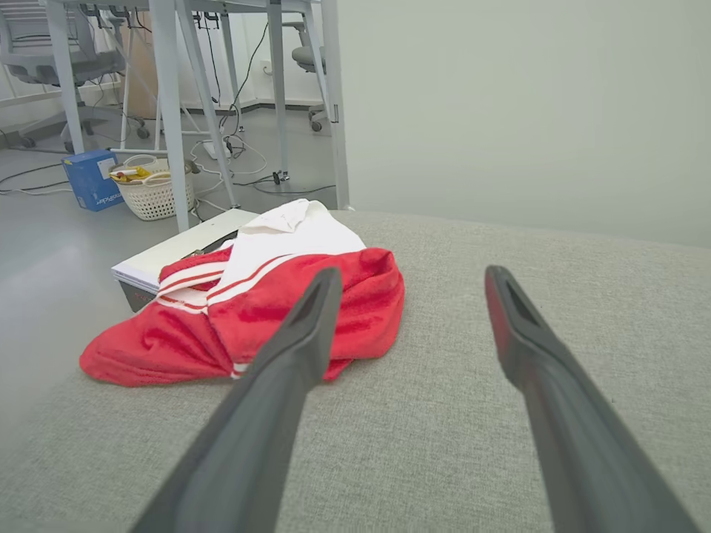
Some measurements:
From the look of it, pixel (x=321, y=282) is 4 in from the camera.
In this photo, of pixel (x=373, y=491) and pixel (x=274, y=166), the one closer to the camera is pixel (x=373, y=491).
The vector from pixel (x=274, y=166) to pixel (x=373, y=491) has a length of 72 in.
Pixel (x=554, y=189) sits 24 in from the camera.
In this image, the depth of pixel (x=674, y=341) is roughly 10 in.
Comparing pixel (x=689, y=259) with pixel (x=678, y=460), the nearer to the camera is pixel (x=678, y=460).
The segment joining pixel (x=321, y=282) and pixel (x=674, y=341) has a length of 12 in.
